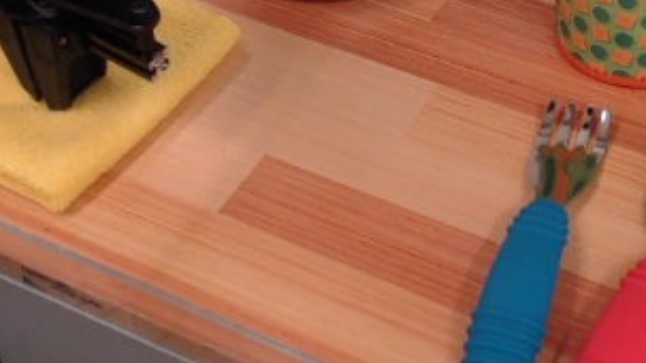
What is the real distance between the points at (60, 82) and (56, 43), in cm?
2.4
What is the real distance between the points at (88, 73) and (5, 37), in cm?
3.4
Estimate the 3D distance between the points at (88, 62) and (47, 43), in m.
0.033
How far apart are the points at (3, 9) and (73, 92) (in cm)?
4.0
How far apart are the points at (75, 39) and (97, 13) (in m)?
0.026
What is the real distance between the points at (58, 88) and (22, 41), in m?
0.021
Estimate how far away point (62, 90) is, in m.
0.476
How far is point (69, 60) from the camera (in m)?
0.459
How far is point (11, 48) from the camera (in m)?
0.473
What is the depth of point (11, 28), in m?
0.464
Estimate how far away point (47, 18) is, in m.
0.451
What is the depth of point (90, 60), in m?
0.487
